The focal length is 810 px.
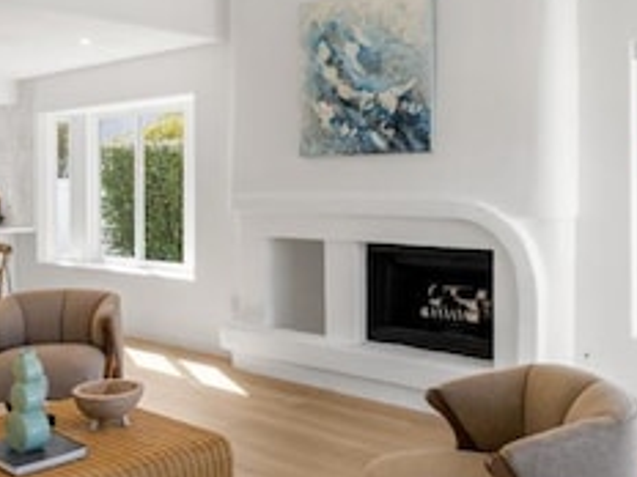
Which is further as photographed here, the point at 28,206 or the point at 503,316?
the point at 28,206

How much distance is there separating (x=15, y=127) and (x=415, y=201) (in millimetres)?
5057

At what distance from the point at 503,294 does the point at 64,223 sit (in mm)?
4877

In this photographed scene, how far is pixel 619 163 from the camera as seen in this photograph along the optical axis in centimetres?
418

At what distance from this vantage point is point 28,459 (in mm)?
2452

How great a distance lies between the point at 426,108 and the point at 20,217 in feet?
16.6

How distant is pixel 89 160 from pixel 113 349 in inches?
151

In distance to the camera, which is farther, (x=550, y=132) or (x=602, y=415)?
(x=550, y=132)

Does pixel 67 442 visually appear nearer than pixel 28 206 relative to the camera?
Yes

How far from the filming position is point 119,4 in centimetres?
492

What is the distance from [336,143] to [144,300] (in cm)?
259

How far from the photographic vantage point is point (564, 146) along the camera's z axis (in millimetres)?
4232

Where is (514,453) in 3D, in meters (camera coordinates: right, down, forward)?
(0.47, 0.52, 2.03)

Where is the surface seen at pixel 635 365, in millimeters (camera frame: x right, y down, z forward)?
(1561, 623, 4164)

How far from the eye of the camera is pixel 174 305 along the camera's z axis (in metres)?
6.49

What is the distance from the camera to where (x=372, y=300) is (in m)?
5.09

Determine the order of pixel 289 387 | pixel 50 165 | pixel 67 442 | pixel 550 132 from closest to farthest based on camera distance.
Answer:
pixel 67 442 < pixel 550 132 < pixel 289 387 < pixel 50 165

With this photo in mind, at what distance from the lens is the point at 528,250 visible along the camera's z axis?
4217mm

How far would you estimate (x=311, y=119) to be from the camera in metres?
5.09

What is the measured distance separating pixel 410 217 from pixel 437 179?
0.27m

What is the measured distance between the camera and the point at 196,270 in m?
6.30

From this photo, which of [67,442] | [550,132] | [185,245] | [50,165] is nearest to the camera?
[67,442]

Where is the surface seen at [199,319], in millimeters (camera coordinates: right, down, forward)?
(-941, 619, 6312)
